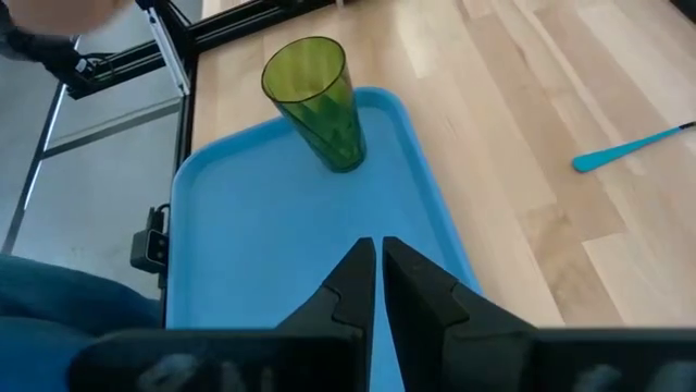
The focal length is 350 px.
Input: The spot at (282, 338) vs the spot at (604, 265): is the first one farther from the camera? (yes/no)
Output: no
Input: The spot at (83, 94) vs the spot at (429, 342): is the first one nearer the camera? (yes/no)
Output: no
Input: What distance separates the spot at (330, 278) from the camera? (in centimetres)
Output: 7.6 centimeters
Input: Let me know the depth of the spot at (198, 283). (in centimetres)
Output: 46.1 centimeters
Input: Could you estimate how far the spot at (527, 129) is from the camera? (in centimetres)
Output: 43.2 centimeters
Input: Say how far the spot at (604, 265) is from the spot at (330, 278). (in centimetres)
Output: 37.0 centimeters
